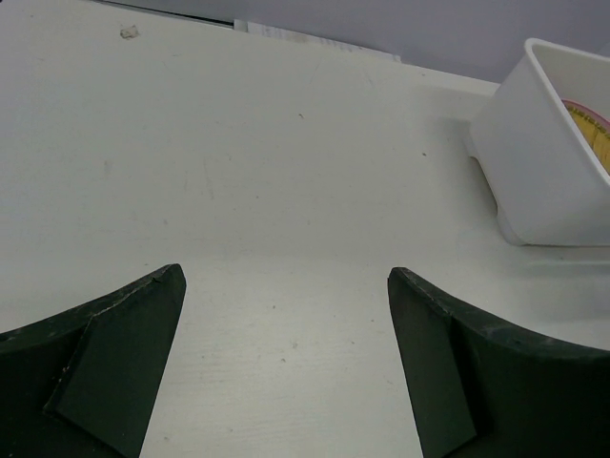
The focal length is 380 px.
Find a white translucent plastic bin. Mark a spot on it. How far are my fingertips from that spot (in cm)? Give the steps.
Where the fingertips would meet: pixel (284, 274), depth ≈ 14.9 cm
White translucent plastic bin: pixel (549, 183), depth ≈ 47.1 cm
Ahead = object depth - fingertip depth = 47.1 - 14.9 = 32.2 cm
Right of the fingertips ≈ 32.6 cm
Down from the fingertips ≈ -7.9 cm
Distance = sqrt(ahead^2 + right^2 + down^2) = sqrt(32.2^2 + 32.6^2 + (-7.9)^2) = 46.5 cm
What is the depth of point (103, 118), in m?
0.442
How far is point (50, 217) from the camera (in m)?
0.371
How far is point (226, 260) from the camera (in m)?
0.405
